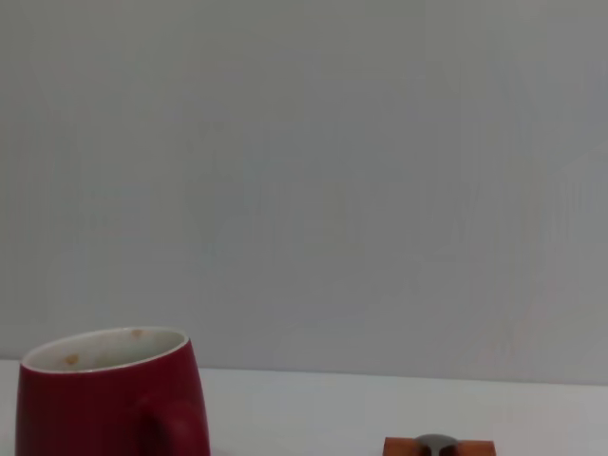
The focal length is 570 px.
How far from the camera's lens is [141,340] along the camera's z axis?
327mm

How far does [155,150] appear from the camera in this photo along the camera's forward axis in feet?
1.66

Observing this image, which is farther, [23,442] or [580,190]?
[580,190]

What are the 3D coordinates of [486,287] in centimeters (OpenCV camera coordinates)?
(13.9, 4.6, 45.5)

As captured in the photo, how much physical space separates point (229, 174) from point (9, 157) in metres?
0.22

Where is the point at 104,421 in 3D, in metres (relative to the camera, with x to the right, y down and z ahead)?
(-0.090, 0.084, 0.254)

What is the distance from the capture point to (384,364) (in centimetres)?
48.6

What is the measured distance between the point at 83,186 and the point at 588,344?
44.7 cm

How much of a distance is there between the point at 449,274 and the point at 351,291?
0.08 metres

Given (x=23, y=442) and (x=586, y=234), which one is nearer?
(x=23, y=442)

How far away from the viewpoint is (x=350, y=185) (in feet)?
1.53

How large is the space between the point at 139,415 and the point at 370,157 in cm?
27.6

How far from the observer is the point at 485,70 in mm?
428

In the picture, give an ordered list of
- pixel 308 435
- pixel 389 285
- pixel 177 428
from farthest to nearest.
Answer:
pixel 389 285, pixel 308 435, pixel 177 428

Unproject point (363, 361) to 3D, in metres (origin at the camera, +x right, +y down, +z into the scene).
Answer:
(0.045, 0.113, 0.490)

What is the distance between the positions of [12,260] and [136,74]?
22.6cm

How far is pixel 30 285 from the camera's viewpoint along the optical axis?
0.57m

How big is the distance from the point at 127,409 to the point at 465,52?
33.5cm

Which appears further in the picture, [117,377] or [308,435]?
[308,435]

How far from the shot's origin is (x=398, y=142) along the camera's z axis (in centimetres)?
45.2

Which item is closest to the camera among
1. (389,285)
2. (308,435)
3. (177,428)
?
(177,428)

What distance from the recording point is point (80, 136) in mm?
521

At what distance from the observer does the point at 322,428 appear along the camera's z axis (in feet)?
1.29
